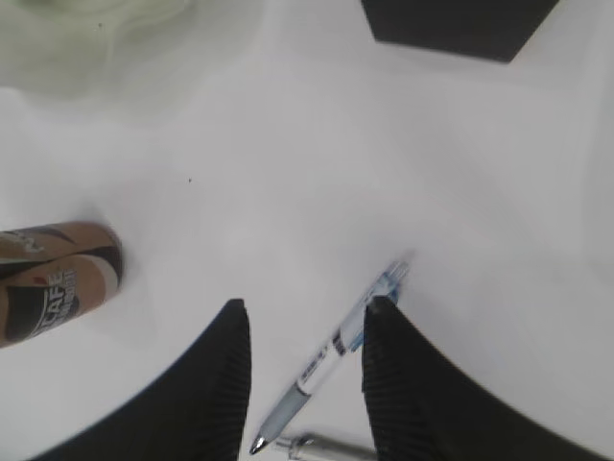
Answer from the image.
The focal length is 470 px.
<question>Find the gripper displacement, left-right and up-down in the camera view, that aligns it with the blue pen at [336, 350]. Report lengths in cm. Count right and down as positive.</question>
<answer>[1.9, 10.3]</answer>
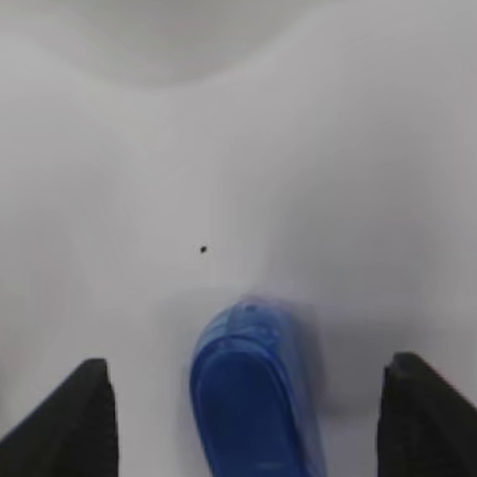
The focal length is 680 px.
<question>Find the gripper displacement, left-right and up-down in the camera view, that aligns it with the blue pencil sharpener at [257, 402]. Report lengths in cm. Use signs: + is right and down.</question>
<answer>[0.2, 0.5]</answer>
